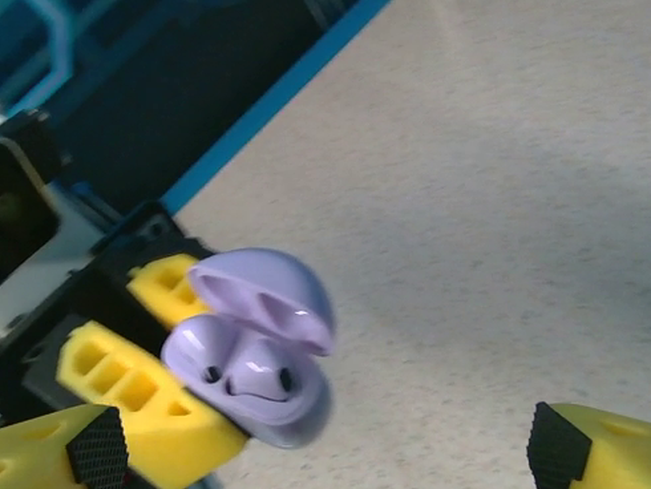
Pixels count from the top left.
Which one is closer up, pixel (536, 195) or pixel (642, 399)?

Pixel (642, 399).

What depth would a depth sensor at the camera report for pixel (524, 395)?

Approximately 38.4 centimeters.

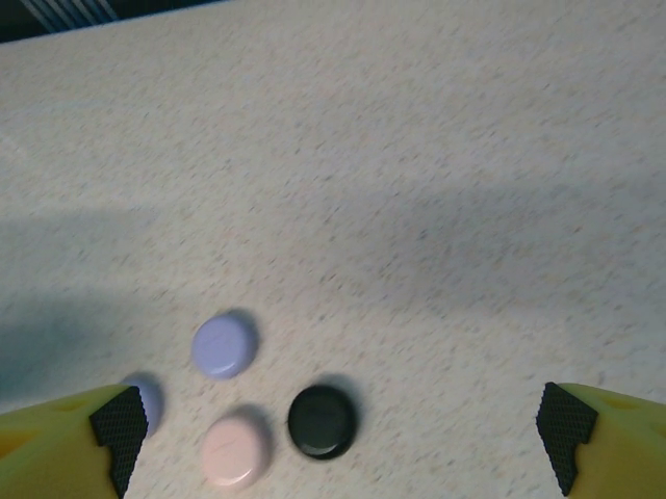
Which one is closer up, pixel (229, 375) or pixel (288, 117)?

Pixel (229, 375).

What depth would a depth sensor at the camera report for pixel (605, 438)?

Approximately 7.1 centimeters.

